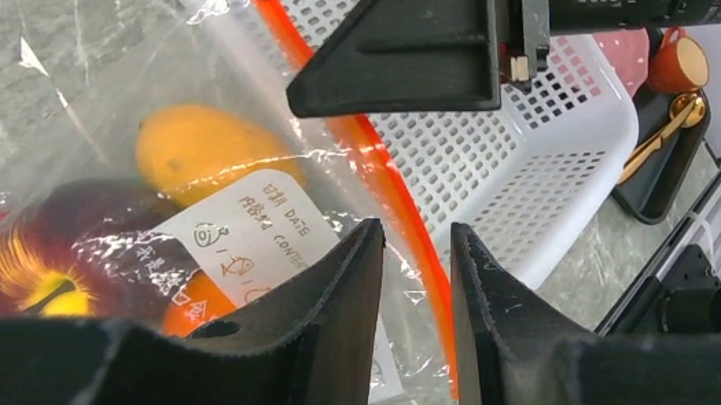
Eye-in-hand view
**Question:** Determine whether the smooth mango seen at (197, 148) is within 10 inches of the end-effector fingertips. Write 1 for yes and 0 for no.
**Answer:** 1

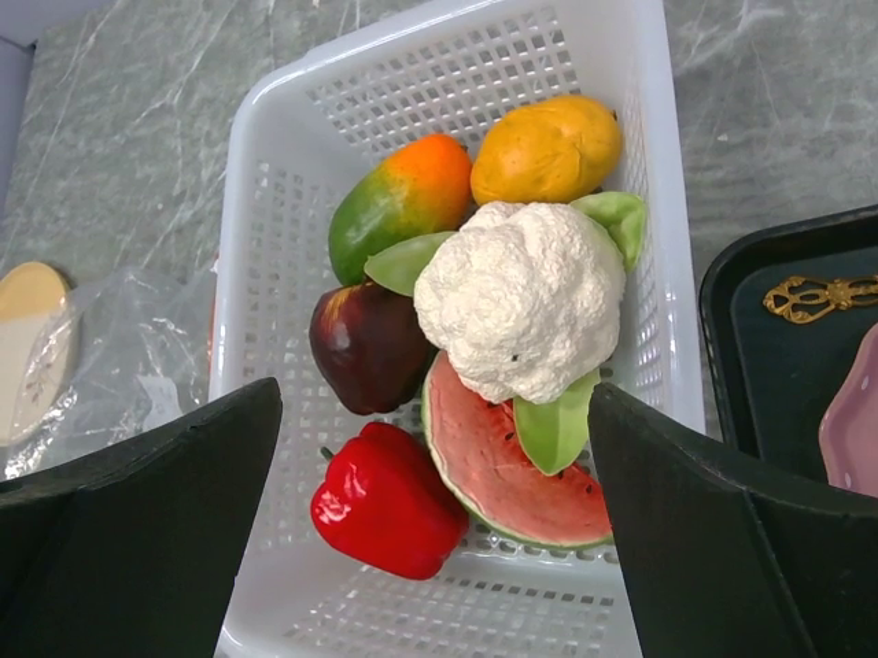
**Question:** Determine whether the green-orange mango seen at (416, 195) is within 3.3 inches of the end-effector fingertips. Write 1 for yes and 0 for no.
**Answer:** 0

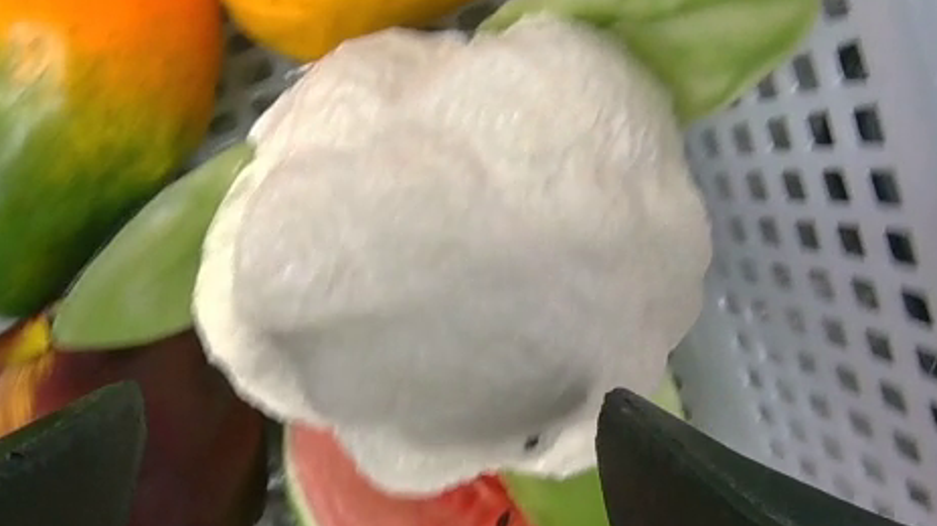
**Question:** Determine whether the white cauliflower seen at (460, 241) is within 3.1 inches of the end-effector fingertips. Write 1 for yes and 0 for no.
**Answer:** 1

